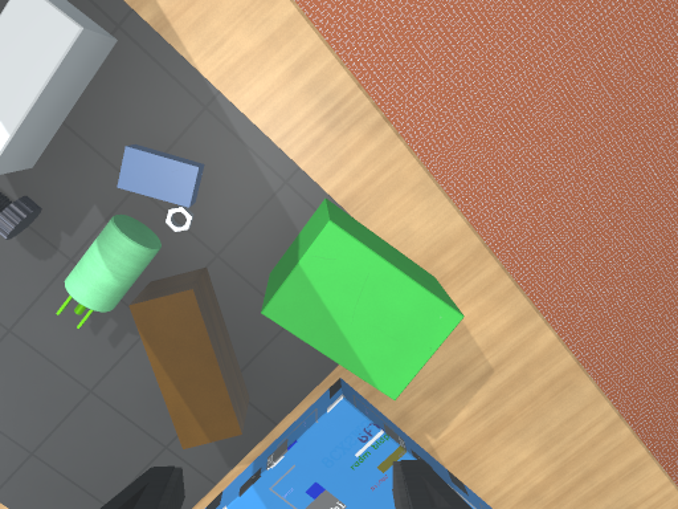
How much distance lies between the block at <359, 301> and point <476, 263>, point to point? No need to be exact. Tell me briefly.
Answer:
Around 10cm, point to point.
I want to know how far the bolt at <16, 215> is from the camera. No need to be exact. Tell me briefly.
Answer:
The camera is 28cm from the bolt at <16, 215>.
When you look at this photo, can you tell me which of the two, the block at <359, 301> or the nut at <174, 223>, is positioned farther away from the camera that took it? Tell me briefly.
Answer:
The nut is the more distant one.
